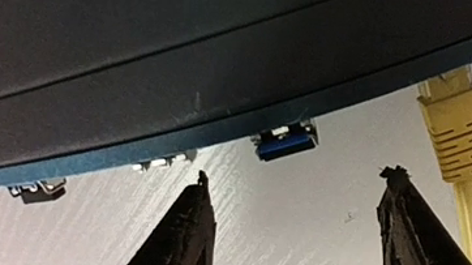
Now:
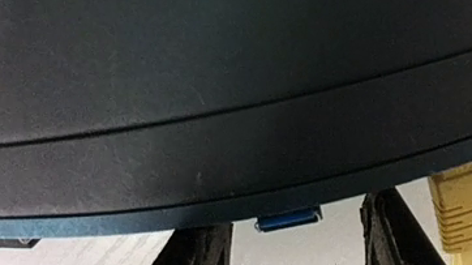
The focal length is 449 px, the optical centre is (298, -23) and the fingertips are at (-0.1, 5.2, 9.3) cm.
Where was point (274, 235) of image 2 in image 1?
[277, 177]
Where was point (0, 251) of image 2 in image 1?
[29, 212]
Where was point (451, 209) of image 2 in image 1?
[444, 133]
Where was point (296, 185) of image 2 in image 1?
[288, 99]
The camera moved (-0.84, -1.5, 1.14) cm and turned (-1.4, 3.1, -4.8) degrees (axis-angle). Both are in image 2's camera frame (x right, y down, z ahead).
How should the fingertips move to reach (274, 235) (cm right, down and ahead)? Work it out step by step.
Match in image 1: (277, 177)
Lens distortion: too large to triangulate
Depth ≈ 11.3 cm
Right of the camera ≈ -0.7 cm
Down from the camera ≈ 7.3 cm
From the fingertips = (right, down, depth) − fingertips = (-0.7, 7.3, 11.3) − (-0.1, 5.2, 9.3) = (-0.6, 2.1, 2.0) cm
Is that point where the fingertips would close? no
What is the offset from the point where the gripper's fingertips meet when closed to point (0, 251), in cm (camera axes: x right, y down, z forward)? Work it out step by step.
Match in image 1: (29, 212)
Lens distortion: too large to triangulate
Depth ≈ 10.9 cm
Right of the camera ≈ -10.1 cm
Down from the camera ≈ 9.3 cm
From the fingertips = (right, down, depth) − fingertips = (-10.1, 9.3, 10.9) − (-0.1, 5.2, 9.3) = (-10.0, 4.1, 1.6) cm
Is that point where the fingertips would close? no
